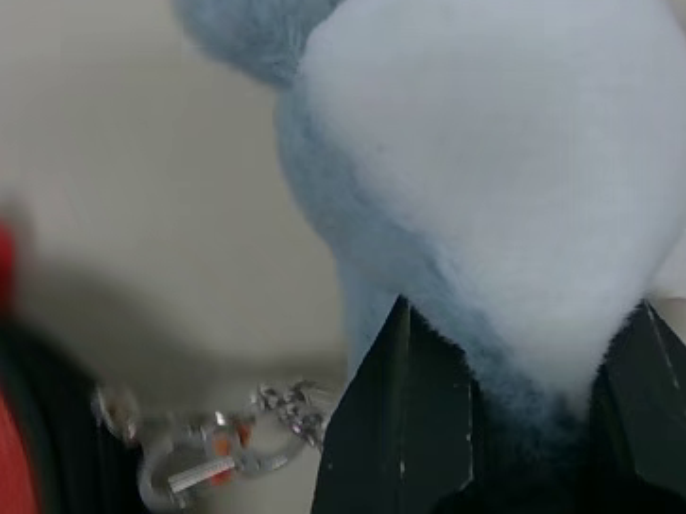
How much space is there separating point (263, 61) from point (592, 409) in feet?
0.18

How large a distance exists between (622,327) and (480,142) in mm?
22

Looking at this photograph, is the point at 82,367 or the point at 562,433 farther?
the point at 82,367

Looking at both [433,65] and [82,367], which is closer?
[433,65]

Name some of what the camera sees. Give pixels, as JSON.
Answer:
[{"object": "short metal chain", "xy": [206, 433]}]

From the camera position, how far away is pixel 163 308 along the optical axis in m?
0.17

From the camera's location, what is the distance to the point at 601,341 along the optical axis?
65 mm

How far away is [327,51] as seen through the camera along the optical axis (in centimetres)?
7.8

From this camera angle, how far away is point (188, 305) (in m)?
0.17

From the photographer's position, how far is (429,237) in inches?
2.73

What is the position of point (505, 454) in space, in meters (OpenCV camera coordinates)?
(0.015, 0.018, 0.068)

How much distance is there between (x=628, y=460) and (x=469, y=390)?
14 mm

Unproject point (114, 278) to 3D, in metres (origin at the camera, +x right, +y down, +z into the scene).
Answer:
(-0.052, 0.005, 0.179)

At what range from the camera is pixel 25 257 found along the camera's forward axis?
18.8 centimetres

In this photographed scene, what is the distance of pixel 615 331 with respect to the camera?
66 mm

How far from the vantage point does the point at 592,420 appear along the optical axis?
0.07 meters

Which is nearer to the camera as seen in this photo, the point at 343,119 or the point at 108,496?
the point at 343,119
